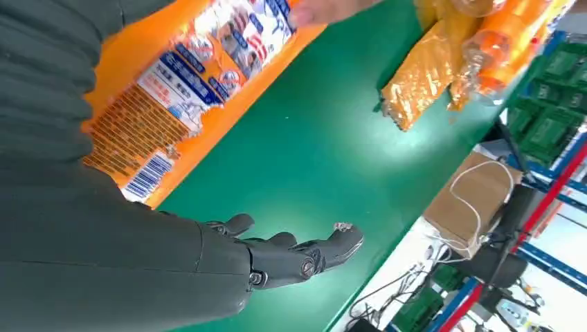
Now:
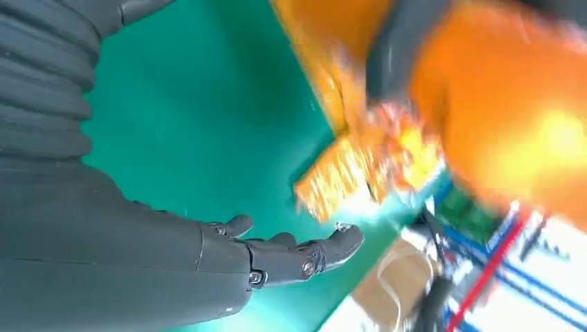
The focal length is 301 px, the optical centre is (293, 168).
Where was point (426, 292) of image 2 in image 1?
[505, 202]
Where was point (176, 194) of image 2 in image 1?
[280, 97]
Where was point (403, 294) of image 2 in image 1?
[480, 206]
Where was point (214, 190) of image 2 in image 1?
[311, 94]
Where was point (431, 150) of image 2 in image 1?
[527, 36]
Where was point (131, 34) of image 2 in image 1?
out of view
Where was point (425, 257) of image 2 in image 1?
[502, 166]
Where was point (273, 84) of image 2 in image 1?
out of view
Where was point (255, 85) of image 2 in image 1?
out of view
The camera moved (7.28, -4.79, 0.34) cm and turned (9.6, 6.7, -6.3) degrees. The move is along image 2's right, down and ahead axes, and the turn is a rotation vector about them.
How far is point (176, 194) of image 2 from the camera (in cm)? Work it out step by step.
Same point in image 1: (280, 97)
Lens distortion: small
Without the rotation = (280, 97) rotated by (-9.6, -6.7, 6.3) degrees = (250, 145)
Shift in x = 250 - 176 = 74 px
Pixels from centre = 250 - 293 = -43 px
Depth = (focal length * move right - pixels from centre * move ahead) / shift = (301 * 7.28 - (-43) * 0.34) / 74 = (2191.28 - (-14.62)) / 74 = 2205.9 / 74 = 29.8 cm
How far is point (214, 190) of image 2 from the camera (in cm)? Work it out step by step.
Same point in image 1: (311, 94)
Lens distortion: small
Without the rotation = (311, 94) rotated by (-9.6, -6.7, 6.3) degrees = (281, 146)
Shift in x = 281 - 214 = 67 px
Pixels from centre = 281 - 293 = -12 px
Depth = (focal length * move right - pixels from centre * move ahead) / shift = (301 * 7.28 - (-12) * 0.34) / 67 = (2191.28 - (-4.08)) / 67 = 2195.36 / 67 = 32.8 cm
